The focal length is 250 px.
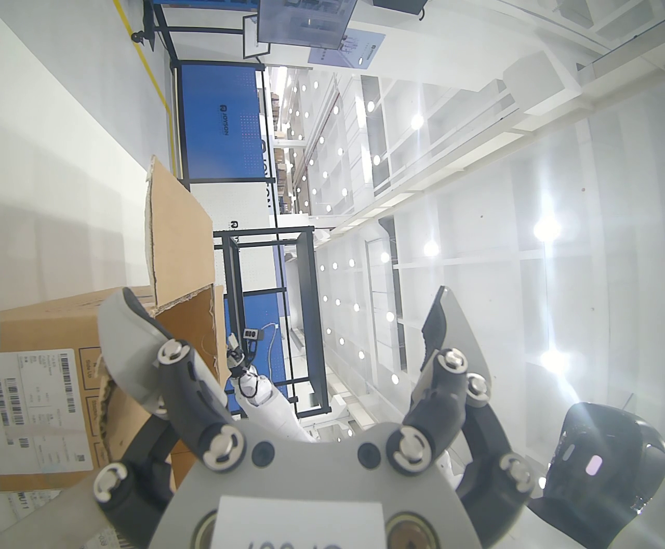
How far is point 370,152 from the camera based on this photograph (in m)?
4.716

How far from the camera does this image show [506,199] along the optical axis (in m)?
2.546

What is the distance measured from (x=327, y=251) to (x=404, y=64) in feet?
14.114

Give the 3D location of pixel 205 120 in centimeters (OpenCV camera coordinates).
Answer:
(-138.8, -197.7, 300.2)

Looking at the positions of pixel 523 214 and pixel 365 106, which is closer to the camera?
pixel 523 214

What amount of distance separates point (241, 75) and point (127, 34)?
1.668m

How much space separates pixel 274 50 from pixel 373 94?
7.087 feet

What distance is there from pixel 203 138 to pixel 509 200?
358.6 centimetres

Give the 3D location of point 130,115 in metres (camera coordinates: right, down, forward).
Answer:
(-1.438, -1.263, 1.801)

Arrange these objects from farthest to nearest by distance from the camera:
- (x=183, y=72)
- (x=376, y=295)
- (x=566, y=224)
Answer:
(x=376, y=295) > (x=183, y=72) > (x=566, y=224)

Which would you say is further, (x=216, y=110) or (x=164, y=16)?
(x=216, y=110)

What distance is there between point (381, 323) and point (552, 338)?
332.4 centimetres

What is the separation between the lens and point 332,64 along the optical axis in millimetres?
3186

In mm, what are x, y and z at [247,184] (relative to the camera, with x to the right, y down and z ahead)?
(-901, -1213, 3149)

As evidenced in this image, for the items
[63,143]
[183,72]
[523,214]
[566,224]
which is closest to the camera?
[63,143]

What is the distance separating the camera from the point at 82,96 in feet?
4.017

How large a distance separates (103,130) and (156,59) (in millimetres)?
3053

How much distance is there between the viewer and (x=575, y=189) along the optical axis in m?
1.912

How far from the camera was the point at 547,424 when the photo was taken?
7.084ft

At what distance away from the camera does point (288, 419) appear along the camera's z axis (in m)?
0.737

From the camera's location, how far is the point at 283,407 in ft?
2.453

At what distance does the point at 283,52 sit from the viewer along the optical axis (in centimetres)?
284.4

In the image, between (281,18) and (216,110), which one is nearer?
(281,18)
